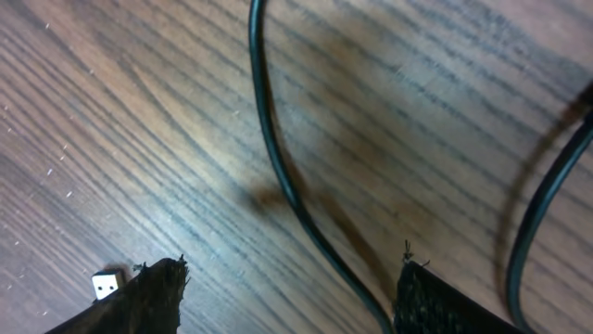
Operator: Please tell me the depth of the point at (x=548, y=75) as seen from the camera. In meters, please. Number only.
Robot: 0.097
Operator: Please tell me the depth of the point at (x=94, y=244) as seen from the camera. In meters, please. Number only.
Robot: 0.139
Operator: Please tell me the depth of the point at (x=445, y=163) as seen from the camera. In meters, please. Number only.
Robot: 0.108
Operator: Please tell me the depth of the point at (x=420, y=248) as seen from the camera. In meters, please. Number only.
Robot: 0.116
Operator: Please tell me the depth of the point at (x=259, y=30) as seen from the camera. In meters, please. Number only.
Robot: 0.107
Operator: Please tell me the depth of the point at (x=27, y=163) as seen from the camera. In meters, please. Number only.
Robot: 0.134
